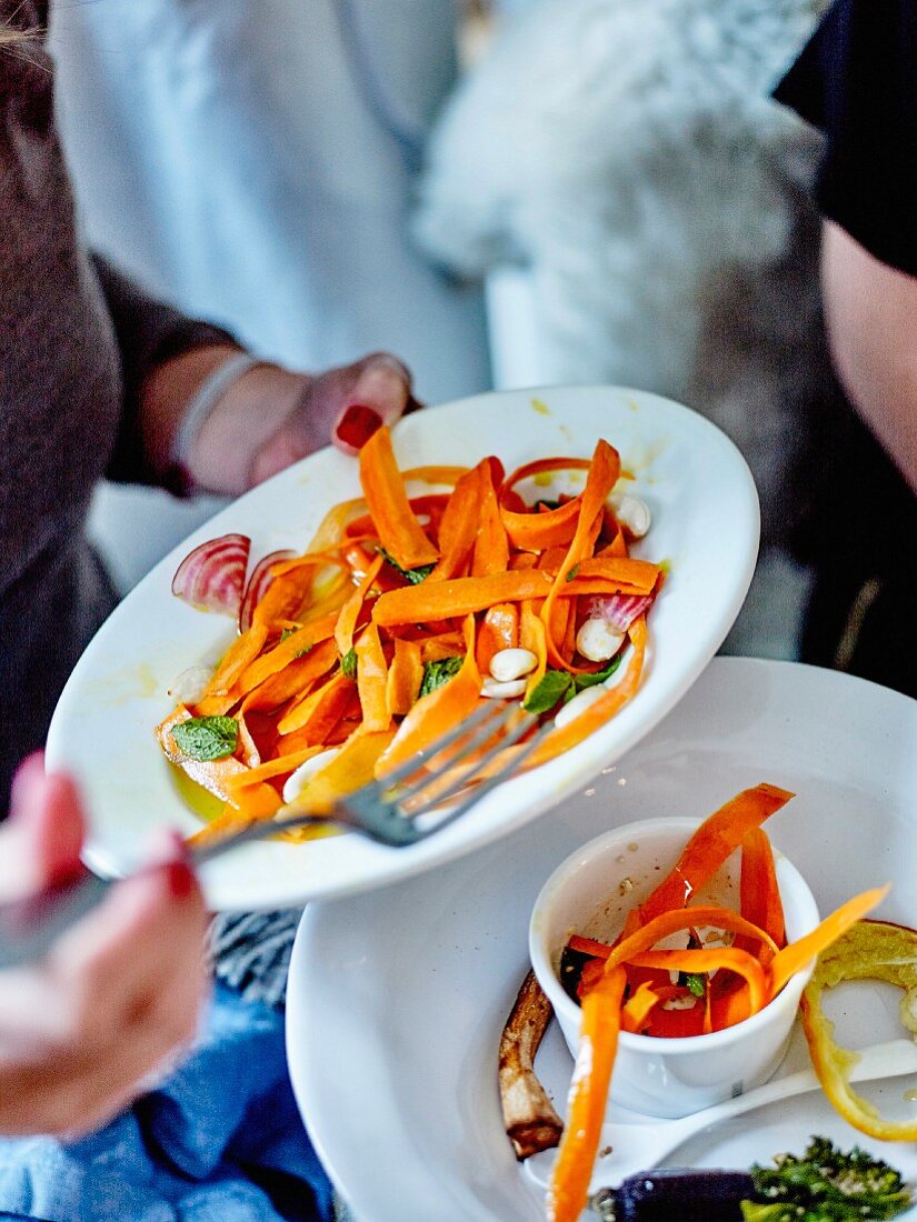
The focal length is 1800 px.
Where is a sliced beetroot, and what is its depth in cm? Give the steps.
Position in the image: (215, 574)
Edge pixels: (191, 603), (246, 536)
Apparent size = sqrt((246 - 191)^2 + (603 - 536)^2) = 87 px
Real size ≈ 3.2 cm
Depth = focal length * real size / apparent size = 1800 * 3.2 / 87 = 66.2 cm
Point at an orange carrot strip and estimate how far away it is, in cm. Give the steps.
Position in the image: (584, 529)
Edge pixels: (549, 659), (610, 447)
Apparent size = sqrt((610 - 549)^2 + (659 - 447)^2) = 221 px
Real size ≈ 7.8 cm
Depth = focal length * real size / apparent size = 1800 * 7.8 / 221 = 63.5 cm
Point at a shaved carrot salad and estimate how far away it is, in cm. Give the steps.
Position in the image: (414, 630)
Edge pixels: (160, 735), (630, 534)
Apparent size = sqrt((630 - 160)^2 + (735 - 534)^2) = 511 px
Real size ≈ 17.8 cm
Depth = focal length * real size / apparent size = 1800 * 17.8 / 511 = 62.7 cm
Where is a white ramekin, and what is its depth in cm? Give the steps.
Position in the image: (604, 914)
Edge pixels: (591, 841), (734, 1095)
Apparent size = sqrt((734 - 591)^2 + (1095 - 841)^2) = 291 px
Real size ≈ 9.1 cm
Depth = focal length * real size / apparent size = 1800 * 9.1 / 291 = 56.3 cm
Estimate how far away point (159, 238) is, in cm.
98.3
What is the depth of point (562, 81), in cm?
88.3
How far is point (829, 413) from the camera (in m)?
0.89
